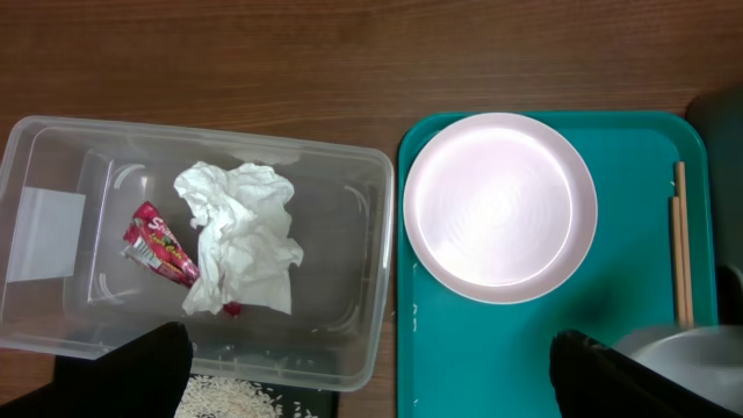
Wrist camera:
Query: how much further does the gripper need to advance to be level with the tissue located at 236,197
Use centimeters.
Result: about 24.7 centimeters
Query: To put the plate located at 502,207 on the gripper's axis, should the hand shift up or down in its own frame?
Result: down
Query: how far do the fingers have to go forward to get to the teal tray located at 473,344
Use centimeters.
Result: about 20.6 centimeters
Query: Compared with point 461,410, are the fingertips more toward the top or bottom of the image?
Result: top
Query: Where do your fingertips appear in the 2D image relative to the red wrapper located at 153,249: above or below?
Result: below
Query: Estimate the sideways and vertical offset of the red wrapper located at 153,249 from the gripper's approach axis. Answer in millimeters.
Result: left 205 millimeters, down 116 millimeters
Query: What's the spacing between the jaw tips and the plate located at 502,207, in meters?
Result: about 0.320 meters
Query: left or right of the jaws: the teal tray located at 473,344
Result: right
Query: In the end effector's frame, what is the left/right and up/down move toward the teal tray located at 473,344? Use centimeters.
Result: right 10.0 centimeters, down 21.2 centimeters
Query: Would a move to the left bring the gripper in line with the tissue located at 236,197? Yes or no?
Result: yes
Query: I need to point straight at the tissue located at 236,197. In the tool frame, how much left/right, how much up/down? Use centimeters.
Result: left 12.6 centimeters, down 7.1 centimeters
